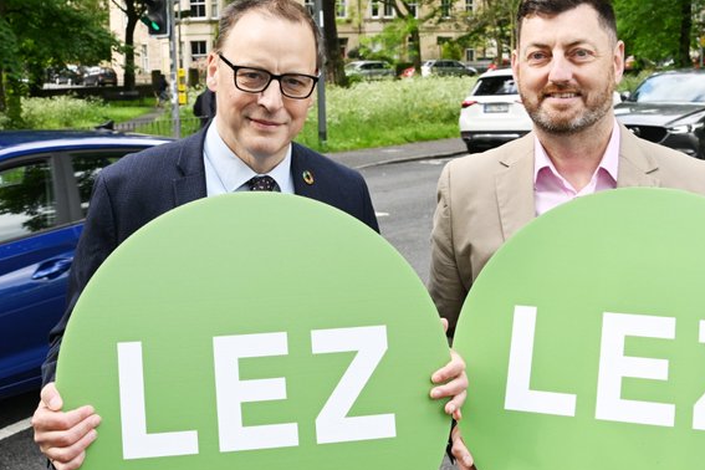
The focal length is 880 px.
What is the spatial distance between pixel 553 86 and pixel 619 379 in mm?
608

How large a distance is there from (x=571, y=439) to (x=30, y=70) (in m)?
20.3

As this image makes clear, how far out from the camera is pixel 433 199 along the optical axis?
13.0m

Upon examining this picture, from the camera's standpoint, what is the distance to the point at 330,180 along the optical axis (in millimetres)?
2026

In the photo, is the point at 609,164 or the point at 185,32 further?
the point at 185,32

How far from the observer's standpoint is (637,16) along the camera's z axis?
32894 millimetres

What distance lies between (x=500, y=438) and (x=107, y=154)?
13.5ft

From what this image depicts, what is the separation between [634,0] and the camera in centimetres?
3337

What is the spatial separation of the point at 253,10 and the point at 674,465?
1174 mm

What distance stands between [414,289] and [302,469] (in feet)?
1.28

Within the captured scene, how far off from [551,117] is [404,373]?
0.64 metres

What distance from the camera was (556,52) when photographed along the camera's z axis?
185cm

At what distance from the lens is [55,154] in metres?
5.04

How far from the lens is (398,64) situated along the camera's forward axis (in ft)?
183

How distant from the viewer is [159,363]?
1.58 metres

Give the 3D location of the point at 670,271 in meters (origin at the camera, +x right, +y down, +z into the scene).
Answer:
(0.58, 0.07, 1.69)

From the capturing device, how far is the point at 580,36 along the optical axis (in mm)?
1845

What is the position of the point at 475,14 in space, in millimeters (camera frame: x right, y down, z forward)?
(6605, -12015, 48202)

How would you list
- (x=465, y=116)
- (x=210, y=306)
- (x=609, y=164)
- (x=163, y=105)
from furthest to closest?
(x=163, y=105) > (x=465, y=116) > (x=609, y=164) > (x=210, y=306)

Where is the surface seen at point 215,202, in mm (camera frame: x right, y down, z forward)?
(-249, -60, 1581)

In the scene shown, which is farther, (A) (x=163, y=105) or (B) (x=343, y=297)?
(A) (x=163, y=105)

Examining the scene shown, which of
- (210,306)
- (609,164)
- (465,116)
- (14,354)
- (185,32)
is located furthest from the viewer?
(185,32)

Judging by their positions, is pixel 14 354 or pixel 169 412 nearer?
pixel 169 412
